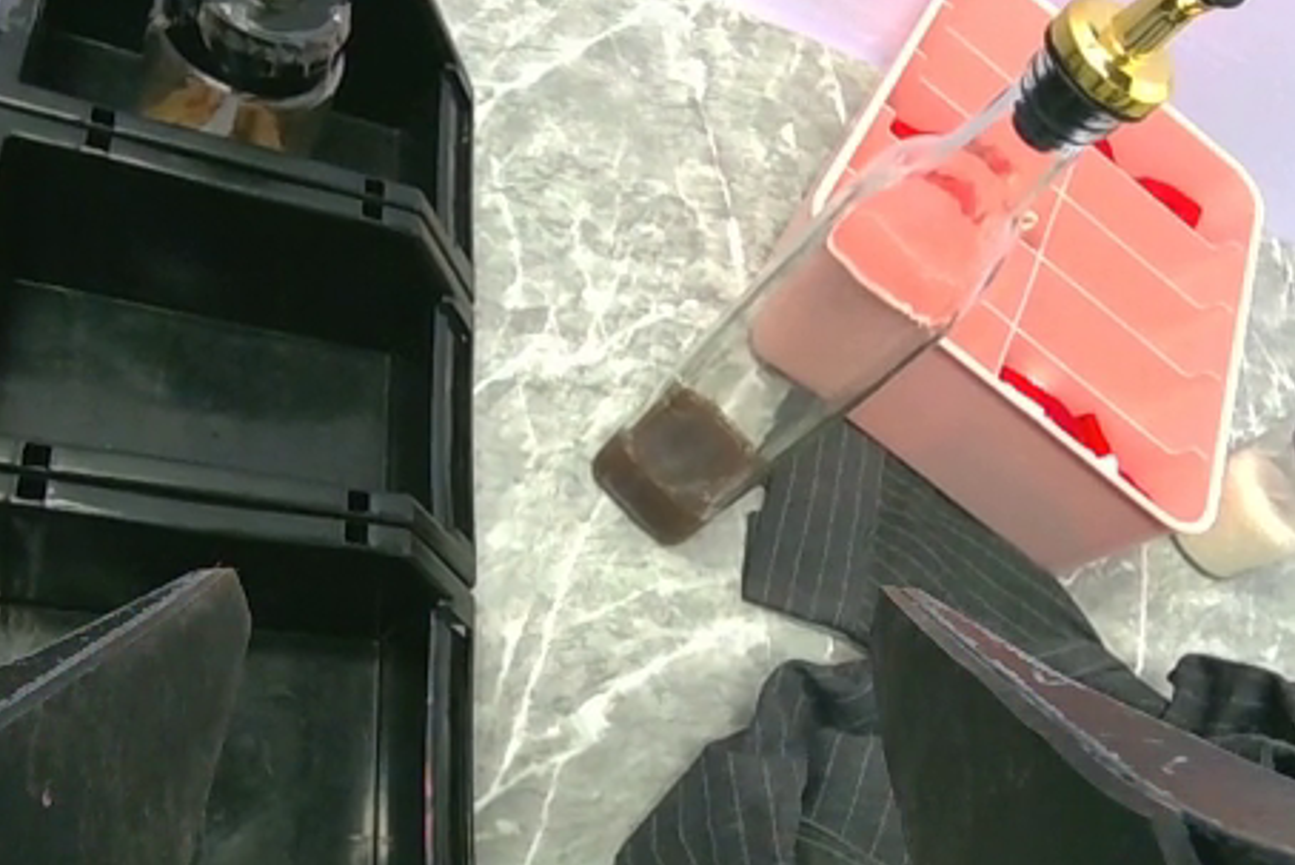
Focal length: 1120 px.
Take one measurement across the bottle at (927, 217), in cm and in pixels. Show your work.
Actual size ≈ 4.8 cm
Edge pixels: (880, 159), (984, 287)
Apparent size = √((984 − 880)² + (287 − 159)²) = 165 px
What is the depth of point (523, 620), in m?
0.434
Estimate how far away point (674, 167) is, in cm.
58.3
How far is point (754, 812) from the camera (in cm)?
38.1
